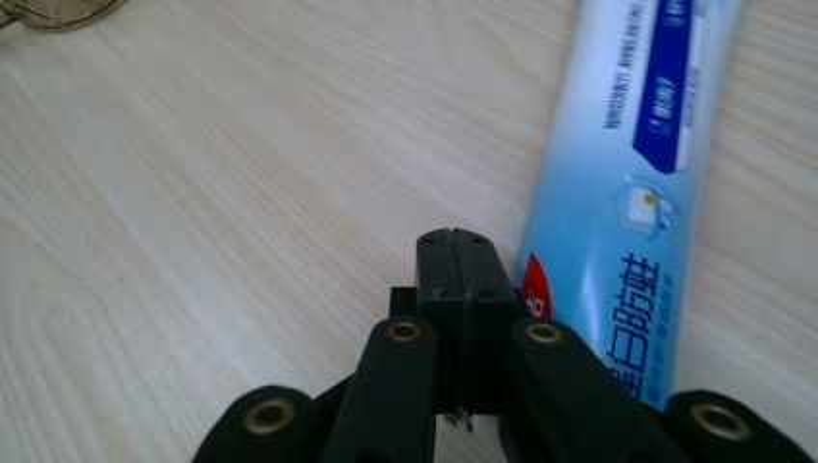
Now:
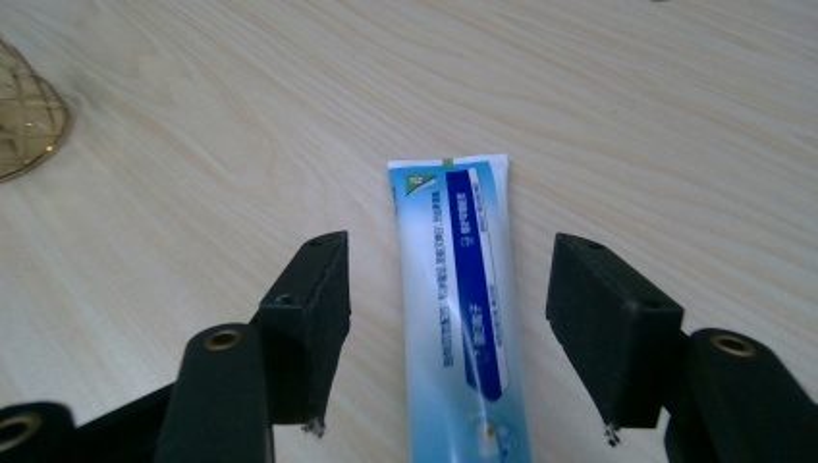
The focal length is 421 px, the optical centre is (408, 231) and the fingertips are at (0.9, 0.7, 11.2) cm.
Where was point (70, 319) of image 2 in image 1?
[163, 151]
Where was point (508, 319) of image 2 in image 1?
[706, 105]
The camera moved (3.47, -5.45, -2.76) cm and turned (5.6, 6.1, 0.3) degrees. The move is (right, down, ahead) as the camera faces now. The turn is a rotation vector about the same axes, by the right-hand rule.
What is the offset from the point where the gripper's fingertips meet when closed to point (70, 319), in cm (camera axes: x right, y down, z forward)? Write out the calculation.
In image 1: (163, 151)
Lens distortion: small
Without the rotation = (163, 151) rotated by (-5.6, -6.1, -0.3) degrees = (103, 190)
Shift in y = 190 − 319 = -129 px
Pixels from centre = 190 − 231 = -41 px
Depth = (focal length × move down − pixels from centre × move ahead) / shift = (421 × (-5.45) − (-41) × (-2.76)) / (-129) = (-2294.45 − 113.16) / (-129) = -2407.61 / (-129) = 18.7 cm
Right of the camera ≈ -15.2 cm
Down from the camera ≈ 3.9 cm
From the fingertips = (right, down, depth) − fingertips = (-15.2, 3.9, 18.7) − (0.9, 0.7, 11.2) = (-16.1, 3.2, 7.5) cm
Between the fingers? no
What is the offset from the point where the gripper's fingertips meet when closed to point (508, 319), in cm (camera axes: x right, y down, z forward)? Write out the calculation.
In image 1: (706, 105)
Lens distortion: small
Without the rotation = (706, 105) rotated by (-5.6, -6.1, -0.3) degrees = (637, 154)
Shift in y = 154 − 319 = -165 px
Pixels from centre = 154 − 231 = -77 px
Depth = (focal length × move down − pixels from centre × move ahead) / shift = (421 × (-5.45) − (-77) × (-2.76)) / (-165) = (-2294.45 − 212.52) / (-165) = -2506.97 / (-165) = 15.2 cm
Right of the camera = (x − centre x) × depth / focal length = (508 − 408) × 15.2 / 421 = 3.6 cm
Down from the camera = (y − centre y) × depth / focal length = (319 − 231) × 15.2 / 421 = 3.2 cm
From the fingertips = (right, down, depth) − fingertips = (3.6, 3.2, 15.2) − (0.9, 0.7, 11.2) = (2.7, 2.5, 4.0) cm
Between the fingers? no
